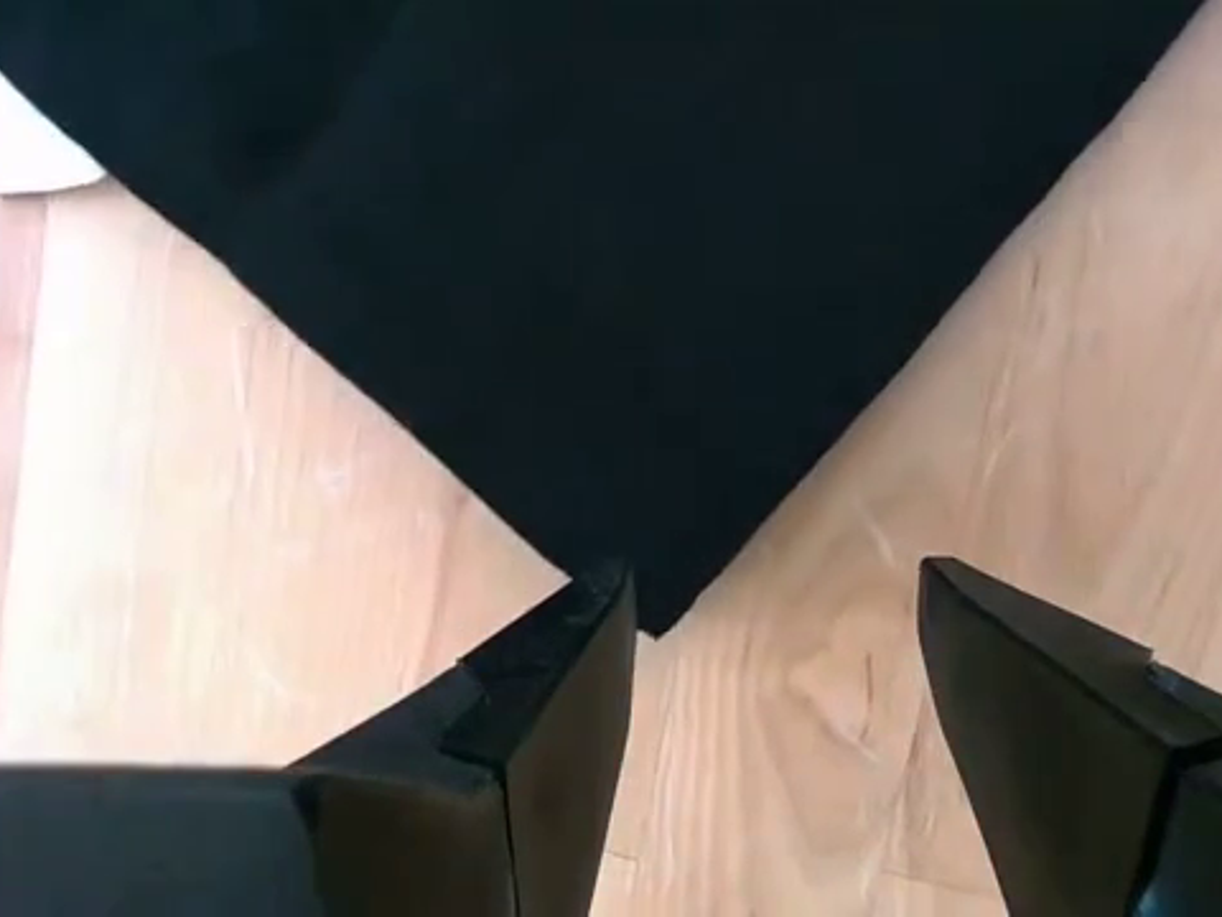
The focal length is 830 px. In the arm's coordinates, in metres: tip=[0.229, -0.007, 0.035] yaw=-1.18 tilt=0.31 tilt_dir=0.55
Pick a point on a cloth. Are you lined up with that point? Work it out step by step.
Cloth: pixel (619, 220)
Spot straight below the gripper: (768, 554)
Offset right in the image ≈ -0.029 m
Offset up in the image ≈ 0.066 m
Image right, in the arm's axes = (cos(yaw), sin(yaw)) = (cos(-1.18), sin(-1.18)) = (0.381, -0.925)
Image up, in the arm's axes = (-sin(yaw), cos(yaw)) = (0.925, 0.381)
Move = offset right × image right + offset up × image up = -0.029 × (0.381, -0.925) + 0.066 × (0.925, 0.381) = (0.050, 0.052) m
New position = tip + move = (0.229, -0.007) + (0.050, 0.052) = (0.279, 0.045) m
Distance to move = √(0.050² + 0.052²) = 0.072 m
Lined up (within 0.02 m)? 0.072 ≥ 0.02, so no
